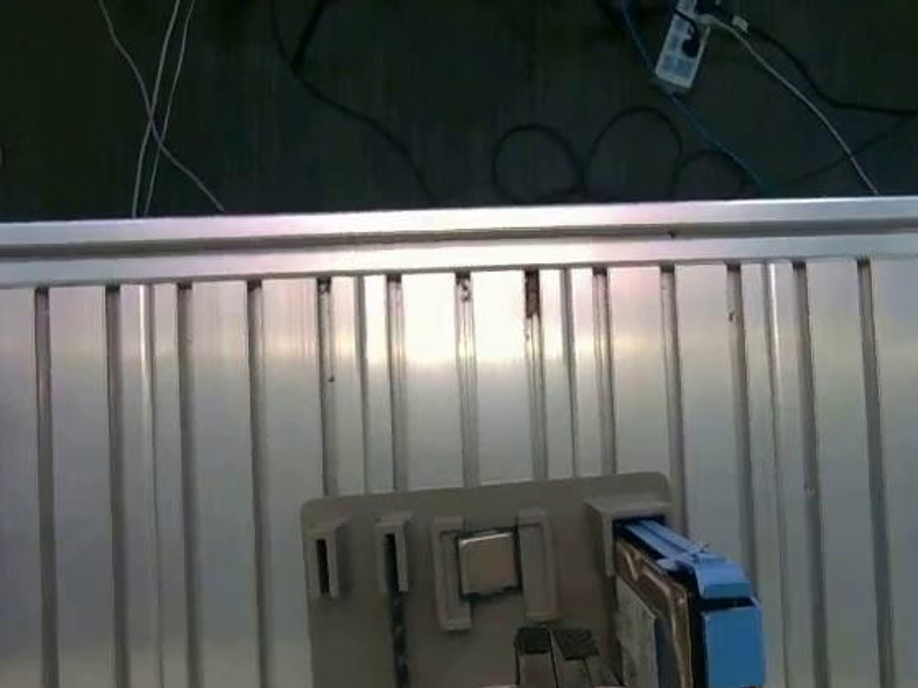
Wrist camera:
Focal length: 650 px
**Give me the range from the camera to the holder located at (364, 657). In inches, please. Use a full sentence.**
From where the picture was taken, the holder located at (364, 657) is about 14.1 in away.

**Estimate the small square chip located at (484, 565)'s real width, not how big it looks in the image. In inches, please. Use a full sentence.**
The width of the small square chip located at (484, 565) is 1.2 in.

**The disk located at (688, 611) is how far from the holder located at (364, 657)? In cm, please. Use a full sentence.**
Measured point to point, the holder located at (364, 657) and the disk located at (688, 611) are 21.0 cm apart.

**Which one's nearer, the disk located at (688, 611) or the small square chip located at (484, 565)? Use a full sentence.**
The disk located at (688, 611) and the small square chip located at (484, 565) differ in depth, and the closer of them is the disk.

